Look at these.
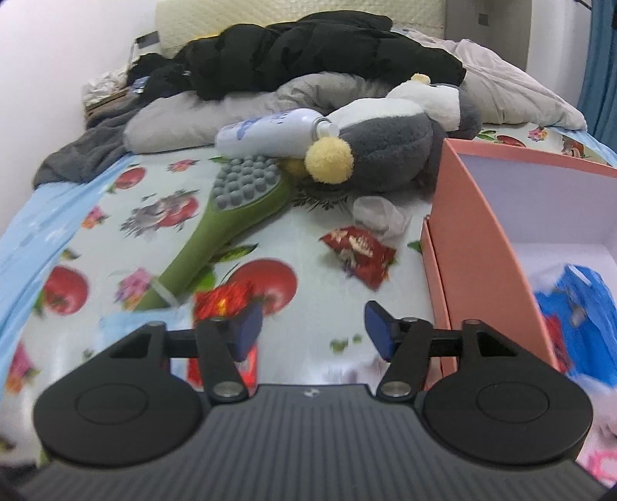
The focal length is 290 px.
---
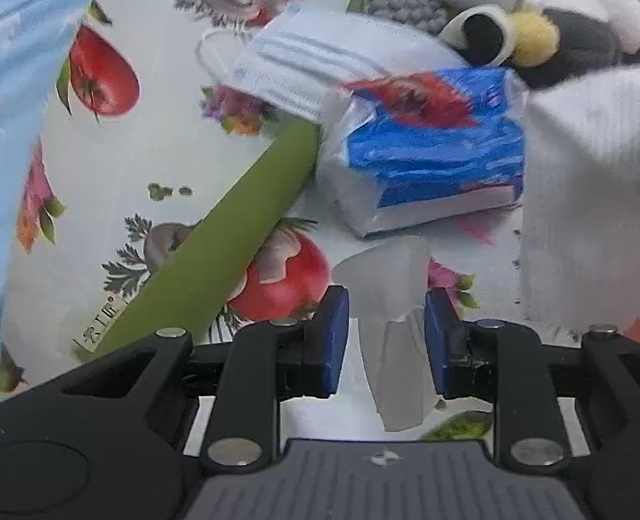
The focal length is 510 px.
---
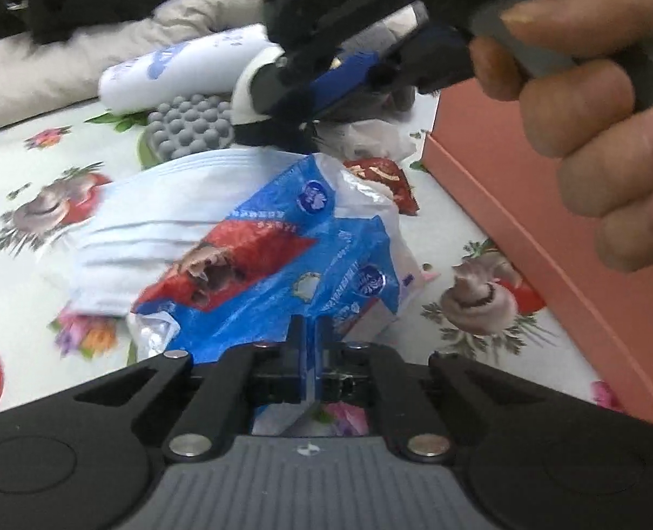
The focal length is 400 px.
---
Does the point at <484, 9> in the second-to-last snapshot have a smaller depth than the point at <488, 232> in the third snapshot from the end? No.
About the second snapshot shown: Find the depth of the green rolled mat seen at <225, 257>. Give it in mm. 255 mm.
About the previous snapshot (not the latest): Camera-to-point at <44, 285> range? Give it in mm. 209 mm.
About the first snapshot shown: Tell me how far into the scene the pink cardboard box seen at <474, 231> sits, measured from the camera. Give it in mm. 159 mm.
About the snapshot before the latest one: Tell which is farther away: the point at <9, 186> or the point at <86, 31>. The point at <86, 31>.
